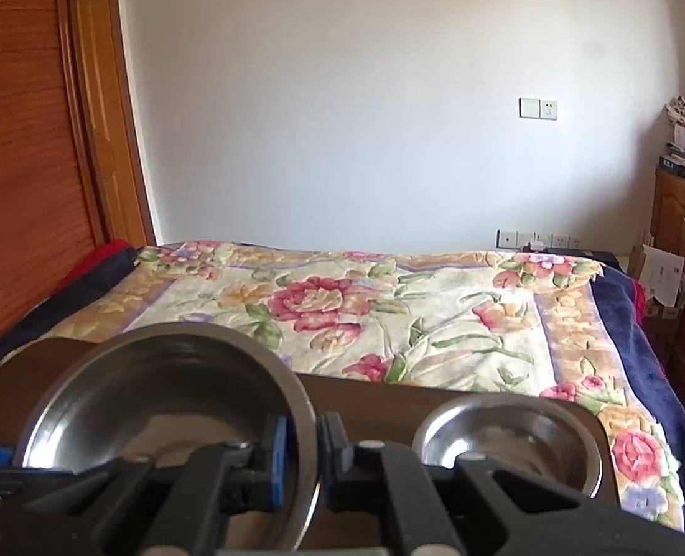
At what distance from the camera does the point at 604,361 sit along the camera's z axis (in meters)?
0.849

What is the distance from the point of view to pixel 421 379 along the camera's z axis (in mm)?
863

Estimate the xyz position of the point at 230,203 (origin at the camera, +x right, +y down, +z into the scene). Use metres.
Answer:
(-0.559, -0.384, 2.271)

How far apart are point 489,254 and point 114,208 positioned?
69.01 inches

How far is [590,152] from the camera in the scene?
177.9 centimetres

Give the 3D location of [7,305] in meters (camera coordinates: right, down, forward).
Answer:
(-0.856, 0.055, 0.960)

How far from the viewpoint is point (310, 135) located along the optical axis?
205.1 centimetres

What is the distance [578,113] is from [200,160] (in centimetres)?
180.9

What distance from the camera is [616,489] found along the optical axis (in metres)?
0.277

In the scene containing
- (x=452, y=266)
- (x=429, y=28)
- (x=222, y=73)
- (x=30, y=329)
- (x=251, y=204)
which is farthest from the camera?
(x=251, y=204)

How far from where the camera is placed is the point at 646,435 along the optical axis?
2.108 ft

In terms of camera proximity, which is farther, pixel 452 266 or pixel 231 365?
pixel 452 266

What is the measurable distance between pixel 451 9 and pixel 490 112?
0.481m

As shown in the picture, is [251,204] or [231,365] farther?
[251,204]

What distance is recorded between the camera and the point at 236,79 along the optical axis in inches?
78.99

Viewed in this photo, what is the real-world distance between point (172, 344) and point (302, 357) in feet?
2.564

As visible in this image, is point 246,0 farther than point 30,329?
Yes

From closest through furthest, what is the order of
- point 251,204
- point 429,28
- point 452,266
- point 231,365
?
point 231,365 < point 452,266 < point 429,28 < point 251,204

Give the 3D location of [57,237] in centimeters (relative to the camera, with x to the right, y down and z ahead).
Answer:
(-80.8, -13.0, 113.8)

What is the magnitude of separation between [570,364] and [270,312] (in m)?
0.707

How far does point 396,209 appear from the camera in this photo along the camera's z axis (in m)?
2.104

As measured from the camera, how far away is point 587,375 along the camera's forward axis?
2.676ft

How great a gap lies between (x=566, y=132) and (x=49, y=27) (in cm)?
196.8
